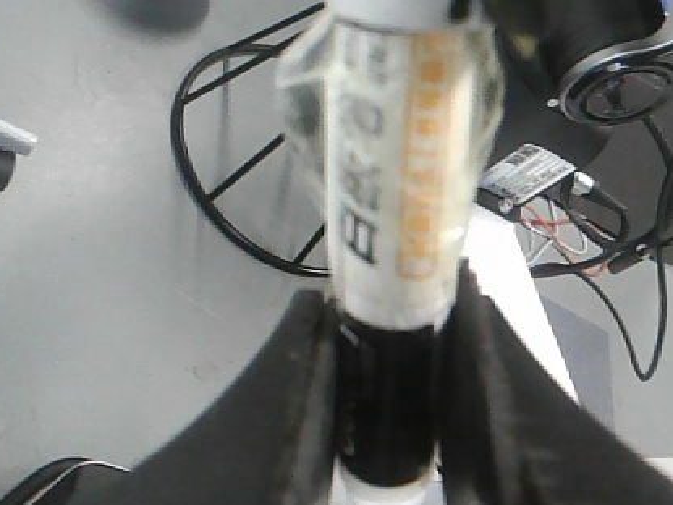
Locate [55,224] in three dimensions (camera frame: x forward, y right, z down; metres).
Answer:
(1.148, -0.390, -0.042)

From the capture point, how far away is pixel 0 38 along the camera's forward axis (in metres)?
1.218

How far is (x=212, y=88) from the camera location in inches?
55.71

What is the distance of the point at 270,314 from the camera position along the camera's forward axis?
1.294 m

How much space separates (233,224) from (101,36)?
38.3 centimetres

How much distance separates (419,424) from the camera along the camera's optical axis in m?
0.119

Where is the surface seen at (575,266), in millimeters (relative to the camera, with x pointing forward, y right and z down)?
(539, 164, 10)

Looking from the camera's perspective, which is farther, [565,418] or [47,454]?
[47,454]

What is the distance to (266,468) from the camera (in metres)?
0.075

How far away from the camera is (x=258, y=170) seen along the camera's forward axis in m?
1.400

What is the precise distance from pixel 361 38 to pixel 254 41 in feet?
4.920

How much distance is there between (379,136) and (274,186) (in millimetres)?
1326

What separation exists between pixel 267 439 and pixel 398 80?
39 mm

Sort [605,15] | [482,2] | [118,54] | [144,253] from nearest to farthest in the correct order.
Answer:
[482,2] → [605,15] → [144,253] → [118,54]

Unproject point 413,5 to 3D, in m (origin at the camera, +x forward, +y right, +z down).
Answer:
(0.079, 0.008, -0.025)

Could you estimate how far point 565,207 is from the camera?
0.532 metres

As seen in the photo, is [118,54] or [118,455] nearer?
[118,455]

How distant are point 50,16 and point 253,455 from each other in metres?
1.348

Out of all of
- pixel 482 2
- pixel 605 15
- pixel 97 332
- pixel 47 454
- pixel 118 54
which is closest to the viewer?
pixel 482 2

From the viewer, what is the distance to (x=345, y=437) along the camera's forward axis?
123mm

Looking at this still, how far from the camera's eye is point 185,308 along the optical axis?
1.212m

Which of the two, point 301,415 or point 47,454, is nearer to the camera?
point 301,415

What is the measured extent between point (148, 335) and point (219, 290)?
140 mm
